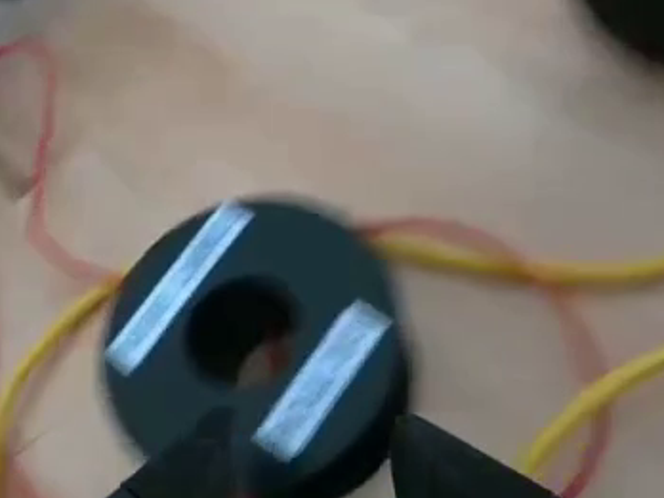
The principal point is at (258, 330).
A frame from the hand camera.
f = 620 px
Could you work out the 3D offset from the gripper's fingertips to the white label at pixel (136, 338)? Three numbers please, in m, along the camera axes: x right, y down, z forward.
[-0.038, -0.017, 0.028]
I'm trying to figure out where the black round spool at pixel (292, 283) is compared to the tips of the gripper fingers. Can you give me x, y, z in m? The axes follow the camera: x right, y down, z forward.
[-0.004, -0.029, 0.022]
